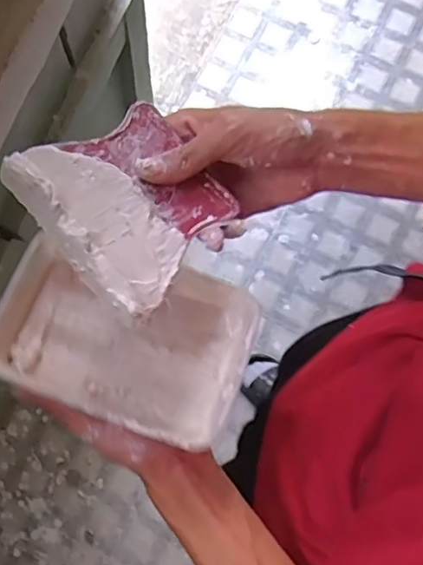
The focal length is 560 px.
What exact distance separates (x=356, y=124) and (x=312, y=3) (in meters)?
1.55

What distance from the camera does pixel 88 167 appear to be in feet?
1.09

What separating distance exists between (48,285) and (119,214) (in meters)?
0.10

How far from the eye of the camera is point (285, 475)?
454mm

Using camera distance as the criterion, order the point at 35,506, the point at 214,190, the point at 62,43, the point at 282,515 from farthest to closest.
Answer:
the point at 35,506, the point at 62,43, the point at 282,515, the point at 214,190

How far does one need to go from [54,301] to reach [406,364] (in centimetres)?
26.3

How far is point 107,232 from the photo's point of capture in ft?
1.07

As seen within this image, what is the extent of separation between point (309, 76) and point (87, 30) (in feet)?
2.88

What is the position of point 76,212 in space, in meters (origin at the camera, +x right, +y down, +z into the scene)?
(-0.080, -0.042, 0.325)

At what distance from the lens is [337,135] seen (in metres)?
0.37

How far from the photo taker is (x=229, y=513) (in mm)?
390

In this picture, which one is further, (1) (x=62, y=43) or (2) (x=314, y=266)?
(2) (x=314, y=266)

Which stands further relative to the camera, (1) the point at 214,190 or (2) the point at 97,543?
(2) the point at 97,543

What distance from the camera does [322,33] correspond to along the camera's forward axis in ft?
5.59

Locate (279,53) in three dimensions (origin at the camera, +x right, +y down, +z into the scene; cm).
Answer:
(19.3, -66.9, 167.6)

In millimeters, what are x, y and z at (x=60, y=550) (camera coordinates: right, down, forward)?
(-376, 665, 1354)

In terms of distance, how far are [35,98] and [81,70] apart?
4.57 inches

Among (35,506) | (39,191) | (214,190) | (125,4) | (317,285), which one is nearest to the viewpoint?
(39,191)

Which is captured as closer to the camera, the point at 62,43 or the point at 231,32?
the point at 62,43

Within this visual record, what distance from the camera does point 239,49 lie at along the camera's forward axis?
1657mm

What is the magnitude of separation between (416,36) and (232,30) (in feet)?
1.79

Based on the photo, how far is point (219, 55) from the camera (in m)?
1.65

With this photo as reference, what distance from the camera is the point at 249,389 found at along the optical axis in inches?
57.09
